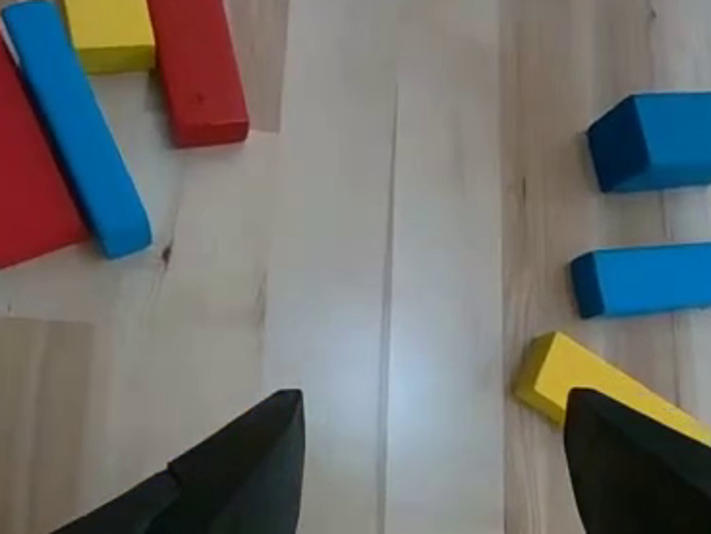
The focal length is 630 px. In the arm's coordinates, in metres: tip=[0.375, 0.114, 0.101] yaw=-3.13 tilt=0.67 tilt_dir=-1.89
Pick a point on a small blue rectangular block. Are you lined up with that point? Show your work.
Small blue rectangular block: at (632, 281)
Where the gripper would land if lowered straight down: (326, 449)
Gap right in the picture ≈ 0.112 m
Gap up in the picture ≈ 0.063 m
Picture right, in the arm's axes = (cos(yaw), sin(yaw)) = (cos(-3.13), sin(-3.13)) = (-1.000, -0.012)
Picture up, in the arm's axes = (-sin(yaw), cos(yaw)) = (0.012, -1.000)
Move = gap right × picture right + gap up × picture up = 0.112 × (-1.000, -0.012) + 0.063 × (0.012, -1.000) = (-0.111, -0.064) m
Goal = tip + move = (0.375, 0.114) + (-0.111, -0.064) = (0.264, 0.050) m
Length of the move = √((-0.111)² + (-0.064)²) = 0.128 m
Lined up (within 0.02 m)? 0.128 ≥ 0.02, so no
